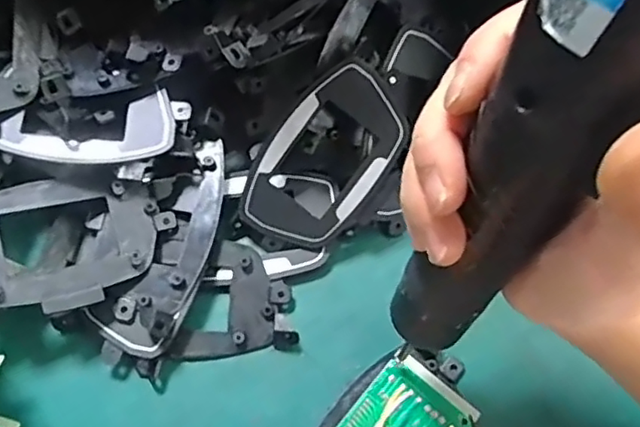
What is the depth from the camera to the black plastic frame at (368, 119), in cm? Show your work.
Edges: (378, 74), (260, 232)
True size across the view ≈ 10.5 cm
Size in the image = sqrt((378 - 260)^2 + (232 - 74)^2) = 197 px
Focal length ≈ 600 px
Distance from the camera = focal length * true size / size in the image = 600 * 10.5 / 197 = 32.0 cm
